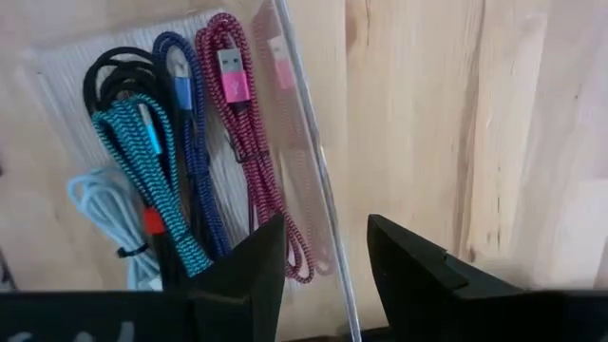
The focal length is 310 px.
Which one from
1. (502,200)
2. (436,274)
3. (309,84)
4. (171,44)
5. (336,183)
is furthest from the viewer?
(502,200)

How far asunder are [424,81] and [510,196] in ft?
0.395

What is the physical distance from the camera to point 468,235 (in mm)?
246

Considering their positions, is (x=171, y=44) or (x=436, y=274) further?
(x=171, y=44)

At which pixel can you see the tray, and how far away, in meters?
[306,171], 0.213 meters

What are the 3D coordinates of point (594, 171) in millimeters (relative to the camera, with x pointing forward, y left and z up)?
(246, -236, 1)

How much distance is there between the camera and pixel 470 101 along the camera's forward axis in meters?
0.214

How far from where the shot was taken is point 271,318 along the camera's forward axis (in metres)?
0.077

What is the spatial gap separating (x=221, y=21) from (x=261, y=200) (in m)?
0.111

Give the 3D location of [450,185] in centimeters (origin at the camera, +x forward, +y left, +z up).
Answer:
(23.1, -11.3, -0.9)

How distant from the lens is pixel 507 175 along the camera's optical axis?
23.5 centimetres

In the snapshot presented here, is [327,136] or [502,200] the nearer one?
[327,136]

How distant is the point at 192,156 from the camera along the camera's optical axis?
0.615ft

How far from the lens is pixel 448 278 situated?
2.51 inches

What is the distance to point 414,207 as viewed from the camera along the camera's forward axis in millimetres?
232

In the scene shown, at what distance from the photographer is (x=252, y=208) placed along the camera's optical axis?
21.3 cm

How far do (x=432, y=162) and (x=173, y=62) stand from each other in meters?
0.185

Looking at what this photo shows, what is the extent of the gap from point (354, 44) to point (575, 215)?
23.6 centimetres
